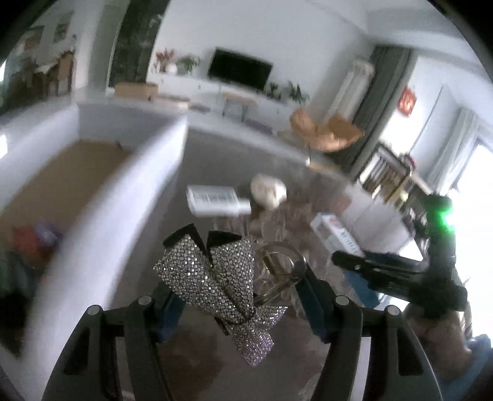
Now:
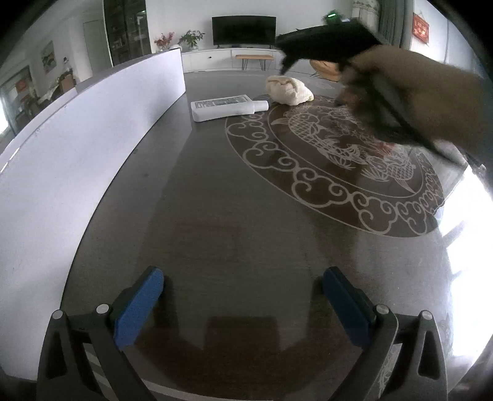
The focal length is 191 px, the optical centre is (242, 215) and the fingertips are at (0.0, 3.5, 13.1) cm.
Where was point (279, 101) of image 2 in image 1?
[259, 204]
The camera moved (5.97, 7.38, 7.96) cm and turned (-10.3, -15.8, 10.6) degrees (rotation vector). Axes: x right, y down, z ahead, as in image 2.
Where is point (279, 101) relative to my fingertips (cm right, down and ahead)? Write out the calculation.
In image 1: (259, 204)
Lens distortion: too large to triangulate
Estimated depth: about 26.0 cm
Right of the camera: about 5.9 cm
Down from the camera: about -18.1 cm
From the fingertips = (right, down, depth) - fingertips = (5.9, -18.1, 26.0) - (0.0, 3.5, 13.1) = (5.9, -21.6, 12.9) cm
Between the fingers? no
